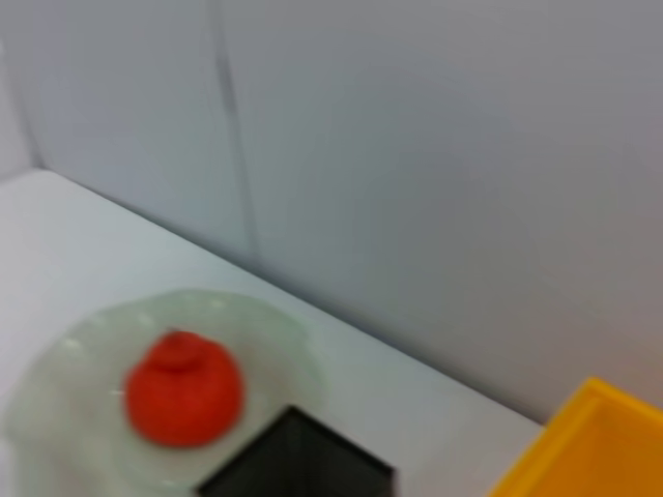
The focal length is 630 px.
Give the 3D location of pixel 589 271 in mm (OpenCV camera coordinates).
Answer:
(158, 14, 398)

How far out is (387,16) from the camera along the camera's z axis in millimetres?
400

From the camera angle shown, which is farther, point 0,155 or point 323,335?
point 0,155

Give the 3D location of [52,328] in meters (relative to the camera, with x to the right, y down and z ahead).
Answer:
(-0.257, 0.071, 0.569)

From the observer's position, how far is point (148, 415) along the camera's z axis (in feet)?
1.427

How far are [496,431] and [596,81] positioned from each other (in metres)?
0.254

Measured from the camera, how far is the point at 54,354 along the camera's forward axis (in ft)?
1.524

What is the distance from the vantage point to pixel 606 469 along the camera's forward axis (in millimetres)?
343

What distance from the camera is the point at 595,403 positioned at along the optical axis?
0.318m

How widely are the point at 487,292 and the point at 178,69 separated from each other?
1.090 feet

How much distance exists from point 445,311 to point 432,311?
0.043ft

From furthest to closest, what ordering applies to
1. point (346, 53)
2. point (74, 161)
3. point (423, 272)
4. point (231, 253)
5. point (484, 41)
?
point (74, 161) → point (231, 253) → point (423, 272) → point (346, 53) → point (484, 41)

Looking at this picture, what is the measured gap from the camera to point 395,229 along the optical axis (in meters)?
0.488

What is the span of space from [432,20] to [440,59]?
2.4 centimetres

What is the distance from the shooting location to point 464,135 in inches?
16.06

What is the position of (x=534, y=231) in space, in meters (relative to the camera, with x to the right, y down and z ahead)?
(0.127, -0.012, 0.410)

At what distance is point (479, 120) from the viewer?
1.300 feet

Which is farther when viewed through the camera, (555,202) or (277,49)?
(277,49)

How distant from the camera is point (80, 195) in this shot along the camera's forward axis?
2.535ft

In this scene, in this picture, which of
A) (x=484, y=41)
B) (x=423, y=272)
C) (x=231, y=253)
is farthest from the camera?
(x=231, y=253)

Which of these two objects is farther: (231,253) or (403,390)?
(231,253)

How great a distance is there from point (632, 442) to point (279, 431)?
0.599 feet

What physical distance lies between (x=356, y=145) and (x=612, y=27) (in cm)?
19.8
